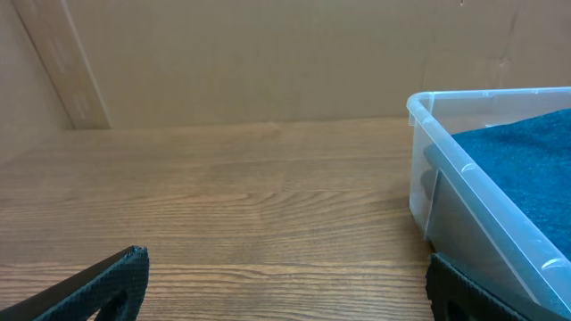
**how far is the hand from the sparkly blue cloth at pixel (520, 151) at the finger tips**
0.257 metres

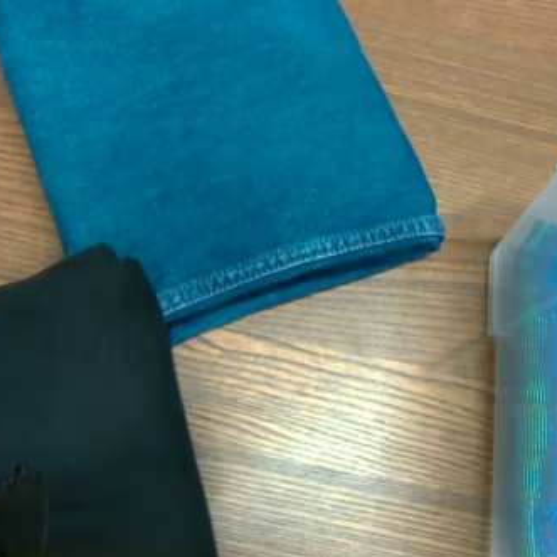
**how far is the hand from the black cloth at pixel (32, 386) at the finger tips**
0.211 metres

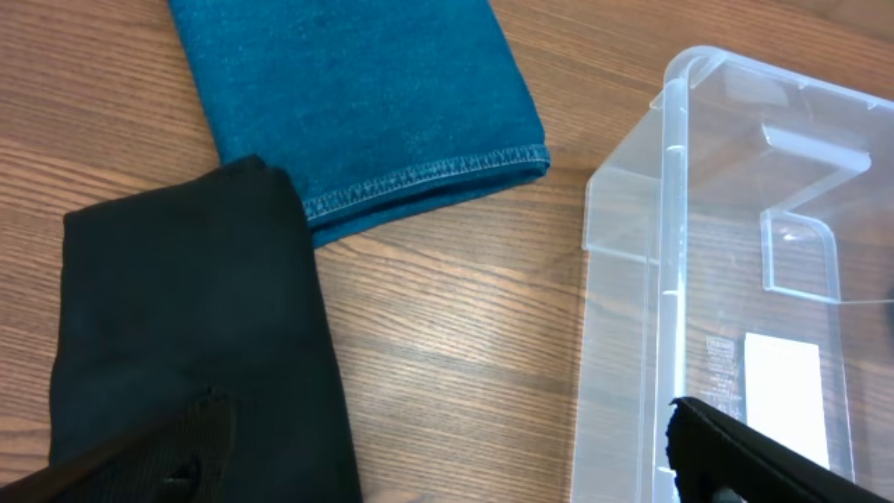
**how far is the hand from the black cloth at pixel (193, 315) at the finger tips**
0.204 metres

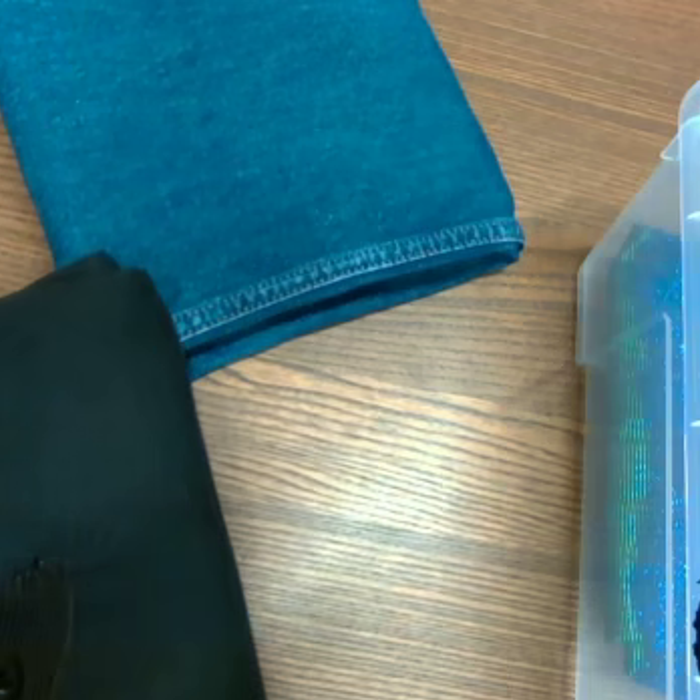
**how far is the hand from the black cloth at pixel (23, 455) at the finger tips**
0.208 metres

